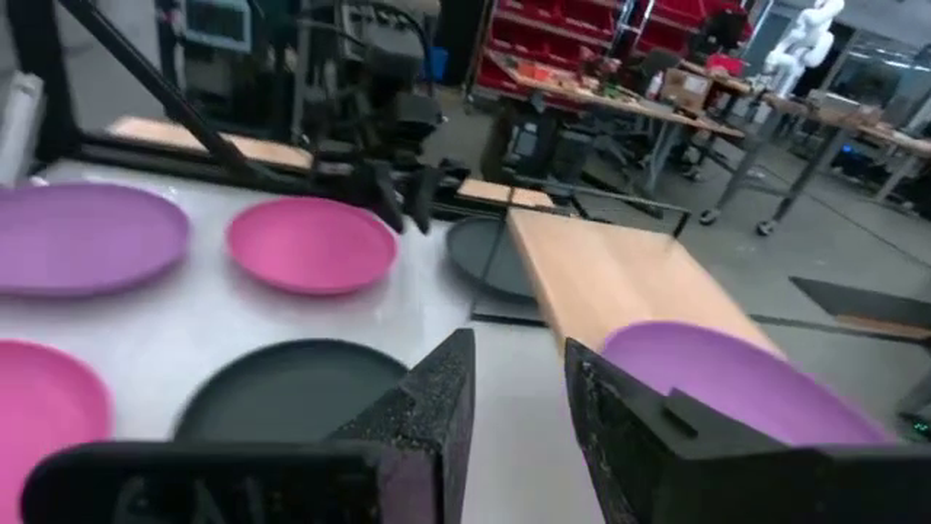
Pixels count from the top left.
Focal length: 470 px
On which side should I place a label so it sits over the purple plate at x=677, y=355, left or right? Answer: right
If this photo were printed on thin paper and viewed from the back against a light, which side would the purple plate at x=677, y=355 be on, right or left? Answer: left
